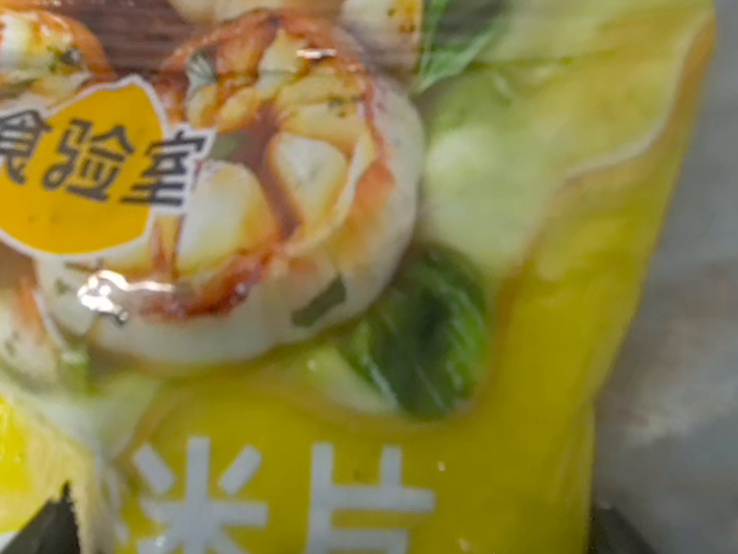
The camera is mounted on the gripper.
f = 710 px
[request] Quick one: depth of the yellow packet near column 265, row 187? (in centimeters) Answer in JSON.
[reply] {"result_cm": 7}
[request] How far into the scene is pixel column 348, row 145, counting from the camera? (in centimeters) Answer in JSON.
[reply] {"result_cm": 7}
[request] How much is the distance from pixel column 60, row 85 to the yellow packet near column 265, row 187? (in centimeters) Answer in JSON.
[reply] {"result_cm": 3}
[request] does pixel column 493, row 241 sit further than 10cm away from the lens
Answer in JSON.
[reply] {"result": false}
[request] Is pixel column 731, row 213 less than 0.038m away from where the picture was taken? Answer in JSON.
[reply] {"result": false}
